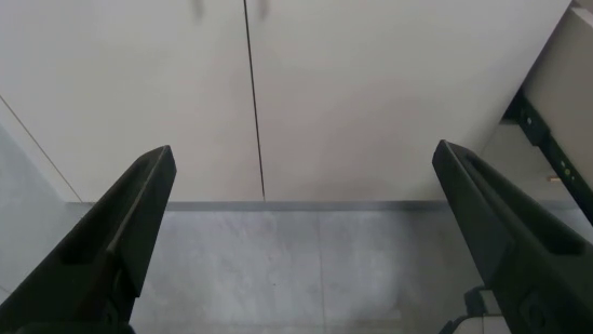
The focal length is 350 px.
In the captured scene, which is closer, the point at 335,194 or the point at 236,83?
the point at 236,83

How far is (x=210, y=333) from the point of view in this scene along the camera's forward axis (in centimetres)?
65.3

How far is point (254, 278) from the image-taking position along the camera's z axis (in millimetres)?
726

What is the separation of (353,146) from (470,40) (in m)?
0.235

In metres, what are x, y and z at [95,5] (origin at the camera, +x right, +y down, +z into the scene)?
(-0.245, -0.197, 0.420)

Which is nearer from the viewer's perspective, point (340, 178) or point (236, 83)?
point (236, 83)

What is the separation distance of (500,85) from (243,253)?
565 mm

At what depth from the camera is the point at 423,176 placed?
0.693 m

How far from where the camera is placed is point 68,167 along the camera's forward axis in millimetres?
627

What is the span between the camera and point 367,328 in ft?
2.188

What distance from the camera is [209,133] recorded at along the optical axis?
0.585 m

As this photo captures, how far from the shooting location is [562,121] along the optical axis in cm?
49.4

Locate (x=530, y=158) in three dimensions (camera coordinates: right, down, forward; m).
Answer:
(0.422, -0.016, 0.655)

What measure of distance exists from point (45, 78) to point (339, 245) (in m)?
0.618

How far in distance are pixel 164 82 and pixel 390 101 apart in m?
0.339

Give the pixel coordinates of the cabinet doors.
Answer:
(368, 69)

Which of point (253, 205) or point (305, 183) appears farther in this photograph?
point (253, 205)

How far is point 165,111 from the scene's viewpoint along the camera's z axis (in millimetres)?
546
